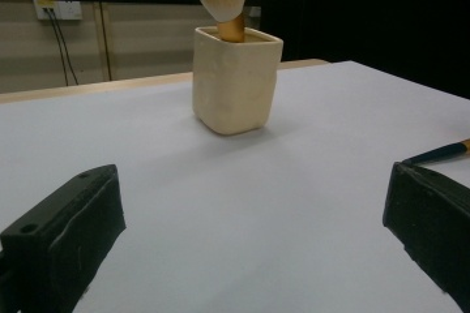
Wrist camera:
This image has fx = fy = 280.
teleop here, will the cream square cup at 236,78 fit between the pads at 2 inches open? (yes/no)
No
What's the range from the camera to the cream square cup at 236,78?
Approximately 29.6 centimeters
